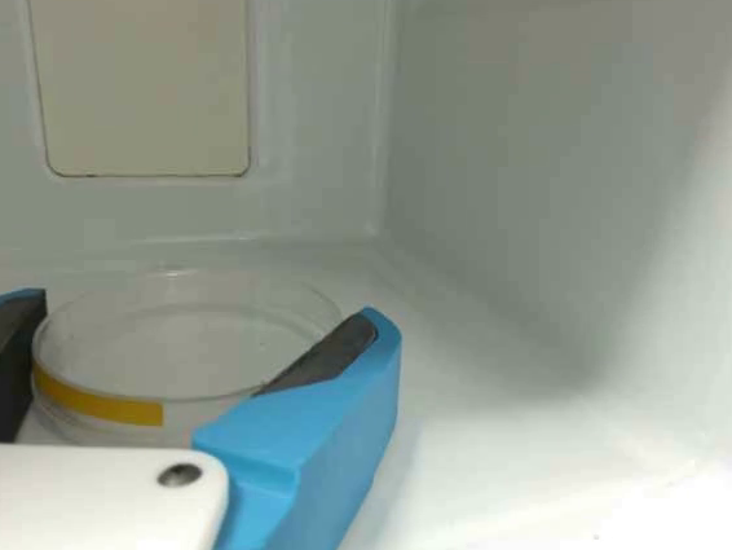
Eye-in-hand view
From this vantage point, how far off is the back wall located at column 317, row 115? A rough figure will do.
33 centimeters.
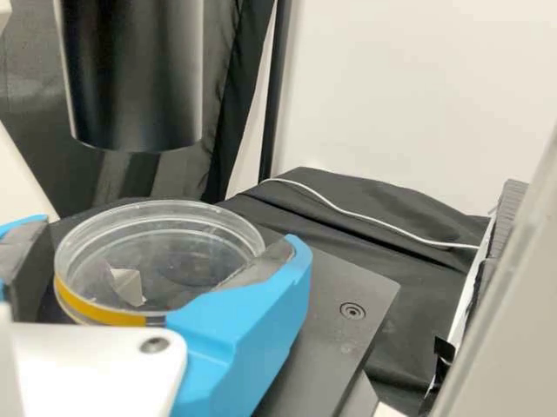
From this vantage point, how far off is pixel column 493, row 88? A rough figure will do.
79 centimeters.
